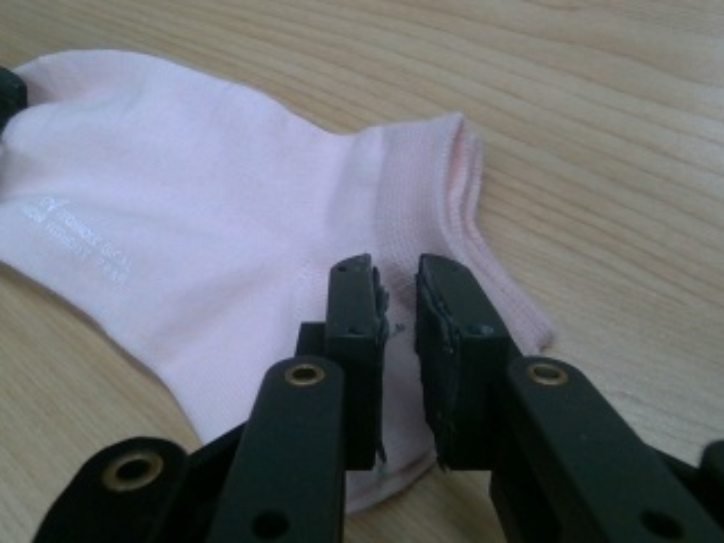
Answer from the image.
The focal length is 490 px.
Check whether the distance from the camera to the sock @ (193, 204) is below 30 cm.
a: Yes
b: No
a
Which is farther from the spot the photo was taken from, point (41, 39) or point (218, 166)?
a: point (41, 39)
b: point (218, 166)
a
whats closer to the camera point (28, 306) or point (297, 279)
a: point (28, 306)
b: point (297, 279)
b
